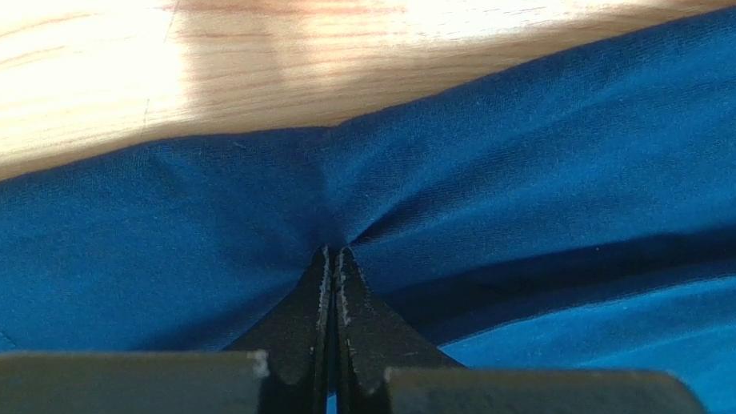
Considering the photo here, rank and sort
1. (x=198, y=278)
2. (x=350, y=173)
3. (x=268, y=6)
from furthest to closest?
1. (x=198, y=278)
2. (x=350, y=173)
3. (x=268, y=6)

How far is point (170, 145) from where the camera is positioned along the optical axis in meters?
0.118

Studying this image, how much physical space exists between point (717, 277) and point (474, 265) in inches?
2.87

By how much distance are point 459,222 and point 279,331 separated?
2.65 inches

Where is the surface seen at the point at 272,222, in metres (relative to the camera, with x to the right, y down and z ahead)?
(-0.024, 0.004, 0.131)

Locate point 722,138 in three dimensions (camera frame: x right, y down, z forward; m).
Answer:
(0.087, -0.017, 0.132)

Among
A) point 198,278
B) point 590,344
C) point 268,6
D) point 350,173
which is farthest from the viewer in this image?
point 590,344

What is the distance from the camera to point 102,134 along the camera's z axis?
0.380 feet

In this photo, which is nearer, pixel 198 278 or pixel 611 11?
pixel 611 11

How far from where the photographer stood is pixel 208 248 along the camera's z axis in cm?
13.7

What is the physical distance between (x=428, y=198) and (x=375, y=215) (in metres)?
0.014

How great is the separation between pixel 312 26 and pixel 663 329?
151mm

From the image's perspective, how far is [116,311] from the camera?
0.499ft

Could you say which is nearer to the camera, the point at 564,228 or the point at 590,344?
the point at 564,228

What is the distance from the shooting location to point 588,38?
11.6 cm

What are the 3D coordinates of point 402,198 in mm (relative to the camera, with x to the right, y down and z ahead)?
(8, -2, 129)

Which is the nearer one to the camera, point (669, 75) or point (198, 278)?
point (669, 75)

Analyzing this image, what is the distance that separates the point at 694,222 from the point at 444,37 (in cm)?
9.4

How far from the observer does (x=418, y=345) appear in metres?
0.082

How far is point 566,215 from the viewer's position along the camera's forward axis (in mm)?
142

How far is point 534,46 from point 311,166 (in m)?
0.057

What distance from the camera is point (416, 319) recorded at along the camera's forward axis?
165mm

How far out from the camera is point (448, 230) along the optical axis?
0.459 ft
